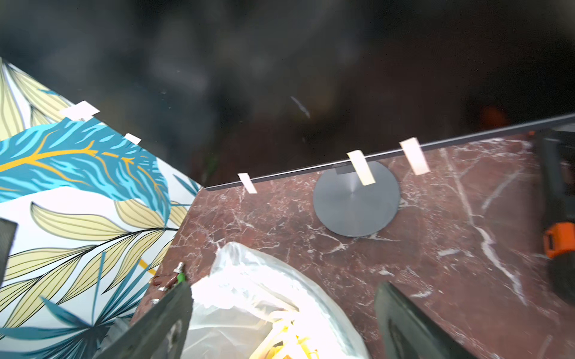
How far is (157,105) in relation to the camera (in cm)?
27.2

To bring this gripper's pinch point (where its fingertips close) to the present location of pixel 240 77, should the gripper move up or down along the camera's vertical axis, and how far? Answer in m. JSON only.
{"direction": "up", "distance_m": 0.154}

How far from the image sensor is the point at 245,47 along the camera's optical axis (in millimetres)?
199

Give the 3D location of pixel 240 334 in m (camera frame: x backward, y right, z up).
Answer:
(-0.303, -0.063, -0.222)

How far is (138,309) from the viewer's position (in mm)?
608

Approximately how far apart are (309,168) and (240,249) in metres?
0.191

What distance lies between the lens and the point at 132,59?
0.220 metres

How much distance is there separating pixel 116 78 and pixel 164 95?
5.3cm

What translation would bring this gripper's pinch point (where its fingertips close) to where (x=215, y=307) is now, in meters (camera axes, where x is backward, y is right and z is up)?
(-0.126, -0.074, -0.083)

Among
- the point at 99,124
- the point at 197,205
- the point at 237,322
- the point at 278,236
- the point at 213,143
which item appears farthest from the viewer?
the point at 197,205

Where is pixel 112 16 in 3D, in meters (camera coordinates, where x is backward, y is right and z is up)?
(-0.187, -0.158, 0.138)

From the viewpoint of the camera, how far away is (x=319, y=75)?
8.55 inches

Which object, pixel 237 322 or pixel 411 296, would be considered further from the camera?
pixel 411 296

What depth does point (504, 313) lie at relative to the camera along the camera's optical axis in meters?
0.301

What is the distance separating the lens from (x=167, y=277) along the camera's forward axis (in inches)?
23.47

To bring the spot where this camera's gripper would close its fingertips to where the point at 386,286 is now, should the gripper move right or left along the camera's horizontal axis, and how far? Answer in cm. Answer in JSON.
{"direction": "right", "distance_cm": 4.5}

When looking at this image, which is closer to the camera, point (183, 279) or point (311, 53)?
point (311, 53)

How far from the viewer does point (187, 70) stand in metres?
0.226

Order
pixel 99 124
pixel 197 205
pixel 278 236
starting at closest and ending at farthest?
pixel 278 236 < pixel 99 124 < pixel 197 205

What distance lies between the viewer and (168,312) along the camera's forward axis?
7.6 centimetres

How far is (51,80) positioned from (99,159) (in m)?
0.398

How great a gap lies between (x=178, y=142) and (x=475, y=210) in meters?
0.550

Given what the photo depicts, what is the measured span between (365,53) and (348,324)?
0.223 metres

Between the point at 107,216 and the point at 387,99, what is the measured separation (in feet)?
2.471

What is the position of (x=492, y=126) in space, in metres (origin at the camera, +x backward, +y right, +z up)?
(-0.249, 0.259, 0.058)

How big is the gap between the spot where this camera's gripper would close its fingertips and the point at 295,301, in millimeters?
108

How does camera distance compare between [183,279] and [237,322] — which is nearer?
[237,322]
